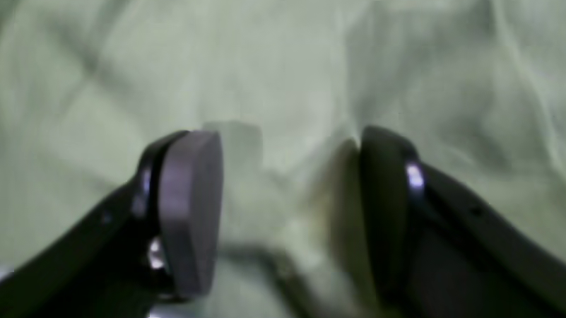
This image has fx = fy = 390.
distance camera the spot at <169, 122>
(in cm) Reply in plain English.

The depth is 12 centimeters.

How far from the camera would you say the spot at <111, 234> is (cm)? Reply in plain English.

7 centimeters from the camera.

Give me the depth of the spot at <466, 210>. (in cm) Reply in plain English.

Estimated at 8 centimeters.

